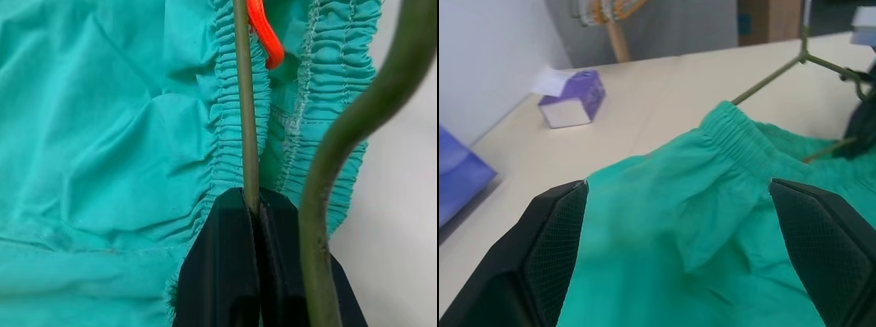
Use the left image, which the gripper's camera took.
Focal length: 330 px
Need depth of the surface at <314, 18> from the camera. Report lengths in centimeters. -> 9.4 centimeters.
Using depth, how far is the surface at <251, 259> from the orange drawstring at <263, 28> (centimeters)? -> 6.0 centimeters.
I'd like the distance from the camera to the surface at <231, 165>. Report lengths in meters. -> 0.098 meters.
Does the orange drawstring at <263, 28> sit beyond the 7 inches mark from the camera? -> Nope.
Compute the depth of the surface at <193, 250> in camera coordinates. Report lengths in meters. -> 0.070 meters.
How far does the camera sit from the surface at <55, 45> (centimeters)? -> 14.3 centimeters.
